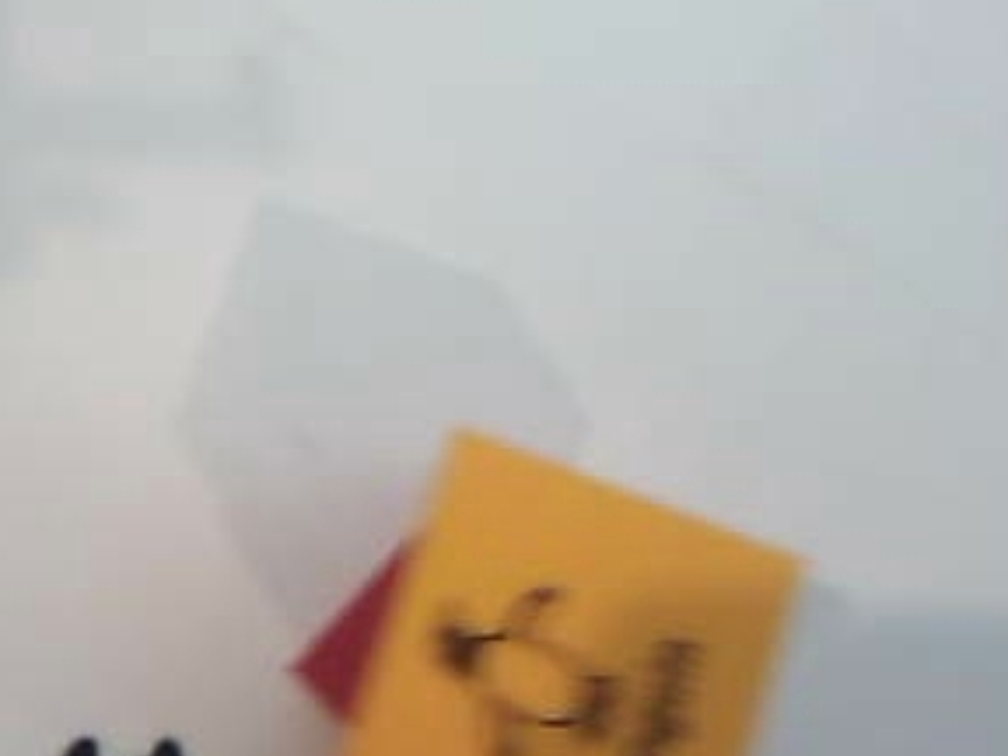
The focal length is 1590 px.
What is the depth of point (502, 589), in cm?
20.7
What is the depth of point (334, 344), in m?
0.315
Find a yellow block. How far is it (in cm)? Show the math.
Pixel: (582, 635)
Opposite edges: (395, 605), (749, 737)
Size in the image = sqrt((749 - 395)**2 + (737 - 605)**2) = 378 px
True size ~ 4.7 cm
Distance = focal length * true size / size in the image = 1590 * 4.7 / 378 = 19.8 cm
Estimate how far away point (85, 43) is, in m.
0.335
